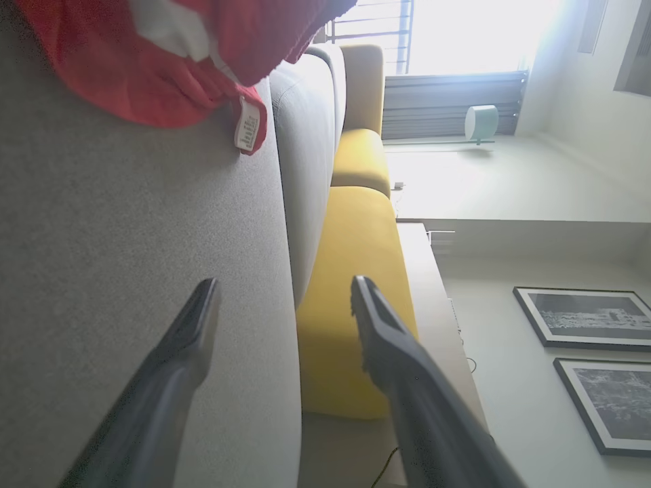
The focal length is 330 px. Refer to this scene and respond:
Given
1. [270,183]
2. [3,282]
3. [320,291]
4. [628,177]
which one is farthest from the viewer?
[628,177]

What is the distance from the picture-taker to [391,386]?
78mm

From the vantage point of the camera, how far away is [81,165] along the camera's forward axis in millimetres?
122

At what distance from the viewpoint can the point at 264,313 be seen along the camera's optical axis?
0.356 metres

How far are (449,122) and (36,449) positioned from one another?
417.8 centimetres

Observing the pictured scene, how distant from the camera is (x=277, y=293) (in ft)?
1.347

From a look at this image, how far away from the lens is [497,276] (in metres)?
2.080

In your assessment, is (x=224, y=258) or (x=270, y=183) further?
(x=270, y=183)

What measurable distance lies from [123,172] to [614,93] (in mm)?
3619

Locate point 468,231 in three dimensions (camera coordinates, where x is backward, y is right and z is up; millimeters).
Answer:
(-2179, 884, 76)

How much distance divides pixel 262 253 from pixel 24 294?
0.243 metres

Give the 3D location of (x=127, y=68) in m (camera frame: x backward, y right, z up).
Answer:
(-0.133, -0.084, 0.076)

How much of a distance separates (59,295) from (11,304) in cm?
1.8

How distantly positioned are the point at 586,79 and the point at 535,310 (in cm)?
237.1

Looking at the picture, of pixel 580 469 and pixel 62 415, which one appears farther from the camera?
pixel 580 469

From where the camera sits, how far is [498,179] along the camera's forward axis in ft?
8.782

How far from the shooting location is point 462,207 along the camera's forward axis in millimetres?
2270

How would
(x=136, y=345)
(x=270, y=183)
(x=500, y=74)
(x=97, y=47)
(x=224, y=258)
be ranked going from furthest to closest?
(x=500, y=74)
(x=270, y=183)
(x=224, y=258)
(x=136, y=345)
(x=97, y=47)

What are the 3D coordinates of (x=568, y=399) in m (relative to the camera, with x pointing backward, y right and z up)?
(-1.380, 0.969, -0.623)

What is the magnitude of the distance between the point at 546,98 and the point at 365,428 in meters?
3.771

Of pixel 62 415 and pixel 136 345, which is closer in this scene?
pixel 62 415

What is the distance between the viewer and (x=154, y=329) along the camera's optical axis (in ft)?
0.562

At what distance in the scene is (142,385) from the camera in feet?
0.212
